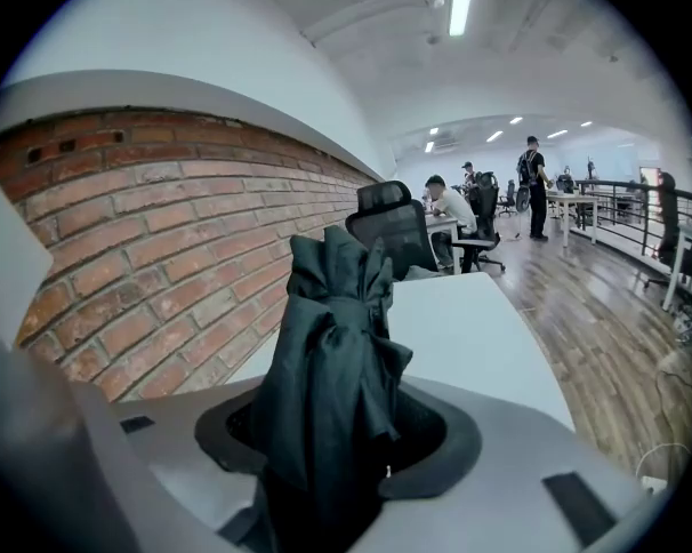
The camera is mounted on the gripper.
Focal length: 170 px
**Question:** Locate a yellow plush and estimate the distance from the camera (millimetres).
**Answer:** This image doesn't seem to have a yellow plush in it.

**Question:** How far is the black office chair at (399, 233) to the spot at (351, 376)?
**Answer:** The distance is about 1042 millimeters.

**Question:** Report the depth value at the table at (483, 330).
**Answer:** 257 millimeters or so.

